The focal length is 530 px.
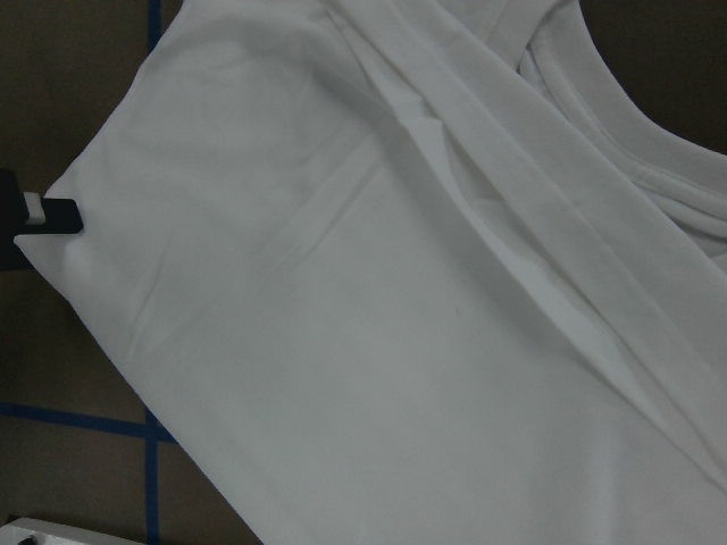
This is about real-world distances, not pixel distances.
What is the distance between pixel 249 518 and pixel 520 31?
31.9cm

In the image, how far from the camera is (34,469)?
39.4 centimetres

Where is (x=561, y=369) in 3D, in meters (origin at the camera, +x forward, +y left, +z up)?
(0.275, -0.103, -0.052)

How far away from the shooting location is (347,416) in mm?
310

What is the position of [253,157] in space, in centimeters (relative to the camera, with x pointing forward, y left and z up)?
(32.1, 6.8, 6.9)

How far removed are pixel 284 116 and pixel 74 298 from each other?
18.9cm

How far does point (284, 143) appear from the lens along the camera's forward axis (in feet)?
1.030

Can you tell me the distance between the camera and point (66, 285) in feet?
1.163

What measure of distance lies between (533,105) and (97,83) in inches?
11.20

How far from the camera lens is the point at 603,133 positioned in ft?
0.868

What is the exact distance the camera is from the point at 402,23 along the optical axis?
28.7cm

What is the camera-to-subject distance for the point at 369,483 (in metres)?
0.306

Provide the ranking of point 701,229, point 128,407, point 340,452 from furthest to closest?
point 128,407 → point 340,452 → point 701,229

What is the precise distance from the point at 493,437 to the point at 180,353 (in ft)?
0.659

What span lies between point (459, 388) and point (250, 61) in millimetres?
228

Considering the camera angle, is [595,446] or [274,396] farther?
[274,396]

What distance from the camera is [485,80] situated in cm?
27.7

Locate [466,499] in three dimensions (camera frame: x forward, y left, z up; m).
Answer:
(0.291, -0.056, -0.127)

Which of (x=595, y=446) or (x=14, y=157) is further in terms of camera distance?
(x=14, y=157)

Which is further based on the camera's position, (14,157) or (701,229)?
(14,157)

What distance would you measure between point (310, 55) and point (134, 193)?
0.146 metres

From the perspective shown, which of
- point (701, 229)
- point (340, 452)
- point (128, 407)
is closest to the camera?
point (701, 229)

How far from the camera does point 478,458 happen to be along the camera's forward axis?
0.948 ft
